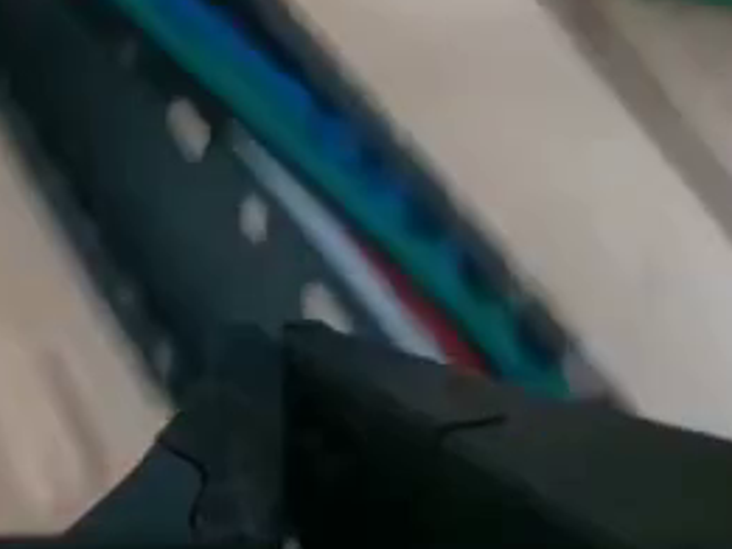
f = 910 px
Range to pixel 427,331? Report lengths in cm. It's about 17.1 centimetres away.
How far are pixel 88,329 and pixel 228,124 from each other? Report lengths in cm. Best guess: 5.0 centimetres.
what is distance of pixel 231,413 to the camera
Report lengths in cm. 8.0 centimetres.
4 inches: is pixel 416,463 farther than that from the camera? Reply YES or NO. NO
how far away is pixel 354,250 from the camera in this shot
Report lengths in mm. 175 millimetres.
